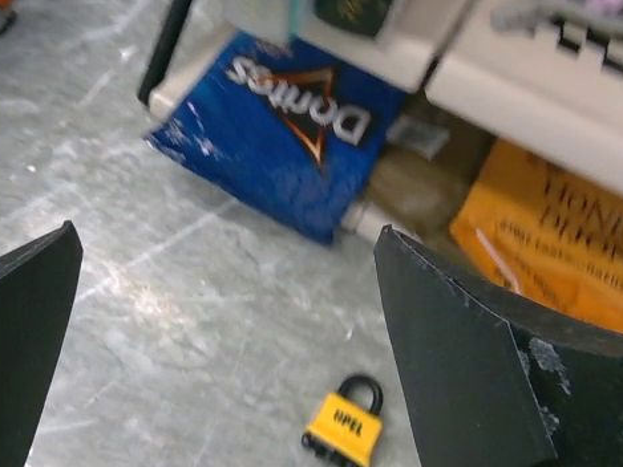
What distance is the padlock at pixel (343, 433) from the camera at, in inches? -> About 14.6 in.
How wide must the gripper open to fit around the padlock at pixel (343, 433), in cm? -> About 4.3 cm.
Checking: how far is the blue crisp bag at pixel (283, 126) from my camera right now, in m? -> About 0.446 m.
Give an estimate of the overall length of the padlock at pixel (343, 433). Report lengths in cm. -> About 6.9 cm.
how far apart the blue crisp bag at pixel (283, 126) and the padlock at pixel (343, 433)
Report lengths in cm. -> About 24.1 cm.
